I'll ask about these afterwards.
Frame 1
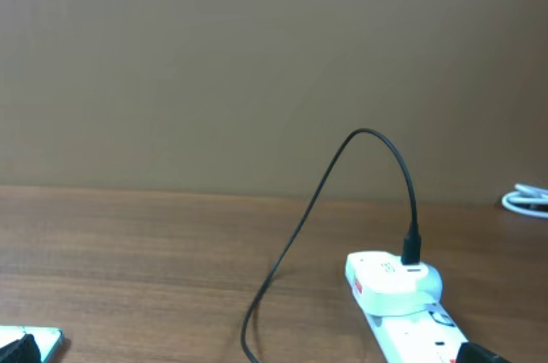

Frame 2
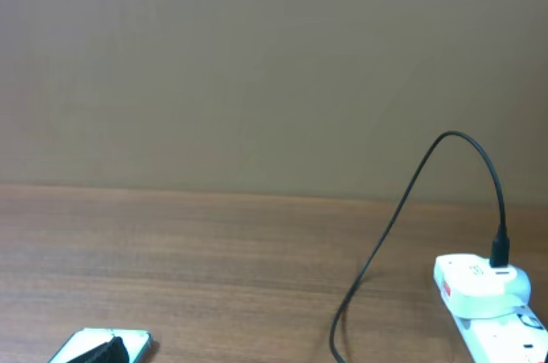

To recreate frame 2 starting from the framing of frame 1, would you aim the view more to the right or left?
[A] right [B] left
[B] left
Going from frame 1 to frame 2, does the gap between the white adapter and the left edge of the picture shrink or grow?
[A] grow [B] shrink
[A] grow
